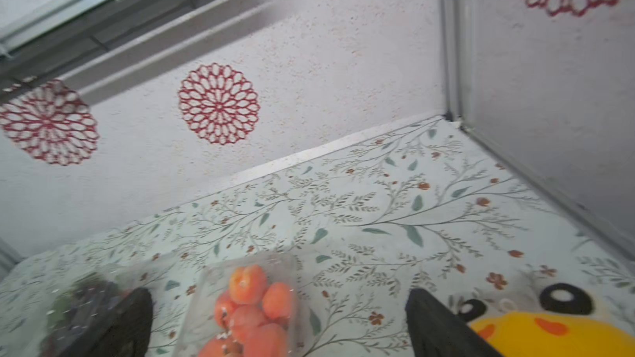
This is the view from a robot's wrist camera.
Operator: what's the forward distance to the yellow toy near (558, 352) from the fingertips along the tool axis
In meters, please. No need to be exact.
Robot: Still 0.03 meters.
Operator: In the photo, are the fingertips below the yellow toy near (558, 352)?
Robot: No.
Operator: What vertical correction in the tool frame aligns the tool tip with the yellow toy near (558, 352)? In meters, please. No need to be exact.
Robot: The gripper should go 0.08 meters down.
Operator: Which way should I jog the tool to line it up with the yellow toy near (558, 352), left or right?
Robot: For the yellow toy near (558, 352), it's right.
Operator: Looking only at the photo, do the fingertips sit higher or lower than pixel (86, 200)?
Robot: In the photo, the fingertips appear lower than pixel (86, 200).
